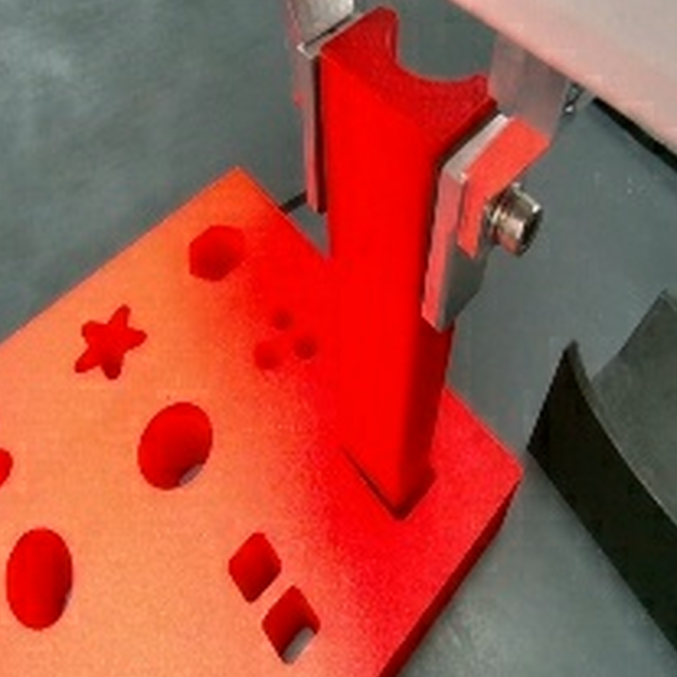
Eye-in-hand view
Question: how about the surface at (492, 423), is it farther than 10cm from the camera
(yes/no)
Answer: yes

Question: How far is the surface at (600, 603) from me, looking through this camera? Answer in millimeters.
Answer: 251mm

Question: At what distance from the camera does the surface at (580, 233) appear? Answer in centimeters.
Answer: 36.6cm

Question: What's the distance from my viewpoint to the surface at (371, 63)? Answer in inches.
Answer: 5.1in

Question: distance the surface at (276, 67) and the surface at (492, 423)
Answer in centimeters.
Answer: 24.1cm

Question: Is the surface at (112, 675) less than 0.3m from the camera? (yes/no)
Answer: yes

